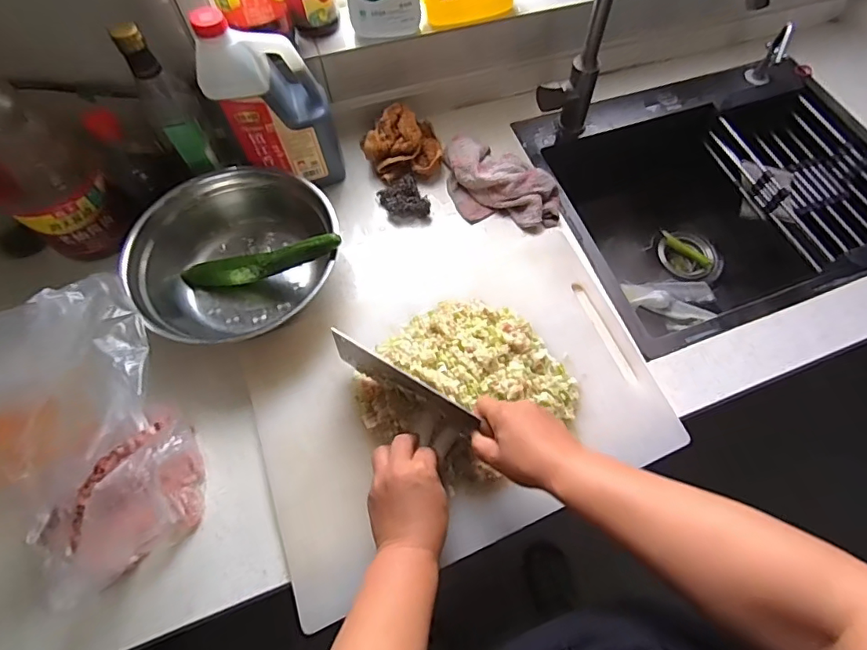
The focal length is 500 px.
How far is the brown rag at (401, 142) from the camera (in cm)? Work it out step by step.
Edges: (361, 143), (441, 144)
True size: about 12.6 cm
Apparent size = sqrt((441 - 361)^2 + (144 - 143)^2) = 80 px
Depth = focal length * true size / apparent size = 500 * 12.6 / 80 = 78.8 cm
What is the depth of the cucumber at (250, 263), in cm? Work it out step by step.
Edges: (183, 281), (339, 245)
True size: about 20.9 cm
Apparent size = sqrt((339 - 183)^2 + (281 - 245)^2) = 160 px
Depth = focal length * true size / apparent size = 500 * 20.9 / 160 = 65.3 cm
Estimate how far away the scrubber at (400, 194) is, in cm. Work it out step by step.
Edges: (378, 200), (429, 200)
True size: about 7.8 cm
Apparent size = 429 - 378 = 51 px
Depth = focal length * true size / apparent size = 500 * 7.8 / 51 = 76.5 cm
